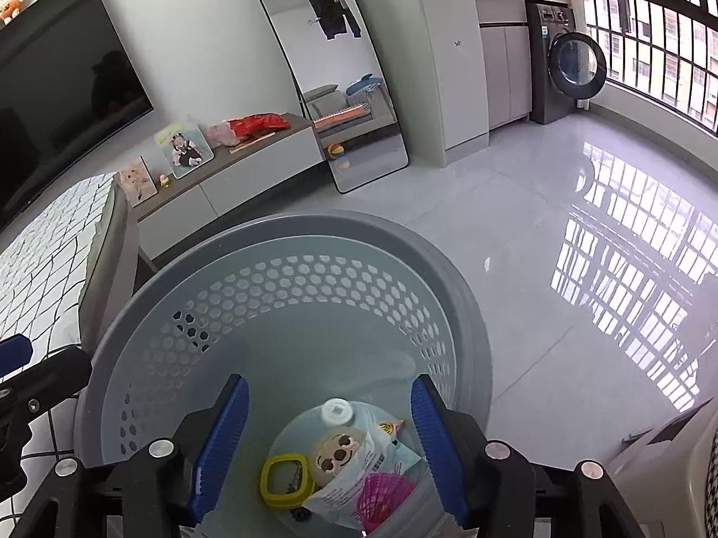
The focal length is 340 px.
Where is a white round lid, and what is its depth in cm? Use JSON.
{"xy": [336, 410], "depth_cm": 41.5}
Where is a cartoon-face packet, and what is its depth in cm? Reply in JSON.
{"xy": [342, 450], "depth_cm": 34.1}
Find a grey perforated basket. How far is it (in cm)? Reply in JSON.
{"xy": [306, 238], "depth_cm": 26.5}
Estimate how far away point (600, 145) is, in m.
1.370
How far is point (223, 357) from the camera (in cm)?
32.0
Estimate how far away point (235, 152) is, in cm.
131.4
